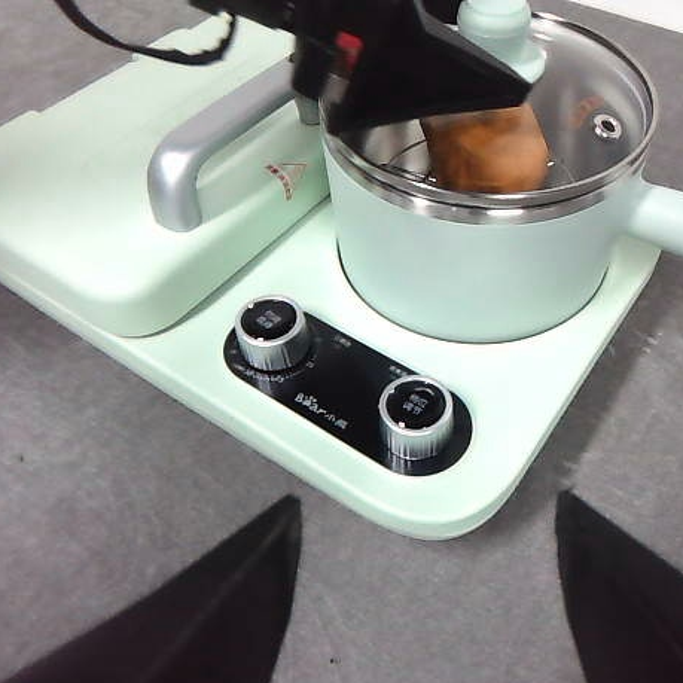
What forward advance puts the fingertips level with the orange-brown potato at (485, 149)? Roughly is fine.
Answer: 22 cm
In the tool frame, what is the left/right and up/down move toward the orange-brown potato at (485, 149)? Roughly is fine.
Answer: 3 cm to the right, 5 cm up
